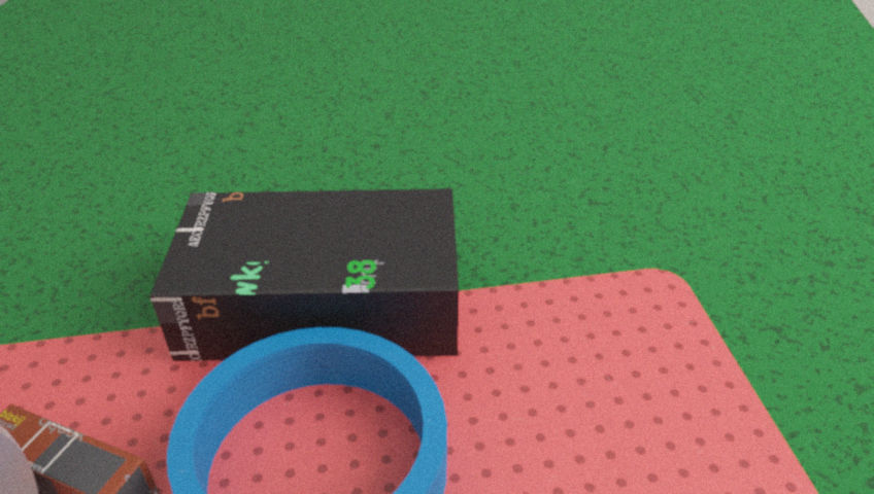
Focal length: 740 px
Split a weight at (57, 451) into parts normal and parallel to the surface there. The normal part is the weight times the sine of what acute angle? 90 deg.
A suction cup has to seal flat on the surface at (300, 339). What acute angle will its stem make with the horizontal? 89 deg.
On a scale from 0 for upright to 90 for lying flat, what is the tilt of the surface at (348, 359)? 0 deg.
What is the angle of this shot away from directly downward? 50 deg.
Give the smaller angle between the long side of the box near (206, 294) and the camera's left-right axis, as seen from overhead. 1 deg.
